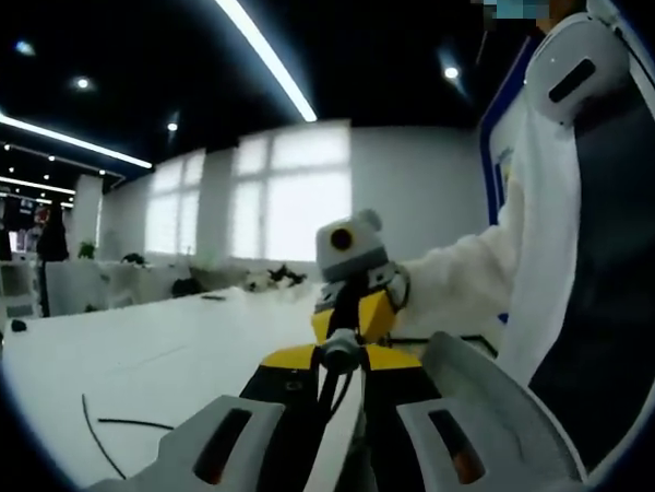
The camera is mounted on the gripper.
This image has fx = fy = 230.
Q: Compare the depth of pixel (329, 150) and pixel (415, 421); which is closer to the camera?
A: pixel (415, 421)
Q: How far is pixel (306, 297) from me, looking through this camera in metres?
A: 1.55
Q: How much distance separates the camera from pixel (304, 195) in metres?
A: 2.74
